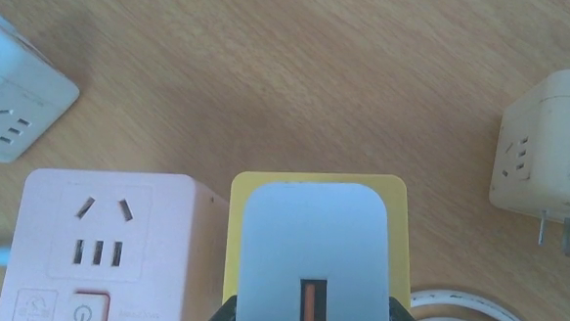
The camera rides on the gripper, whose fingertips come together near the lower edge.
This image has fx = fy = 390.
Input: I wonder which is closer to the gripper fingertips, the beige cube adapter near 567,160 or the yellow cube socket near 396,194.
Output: yellow cube socket
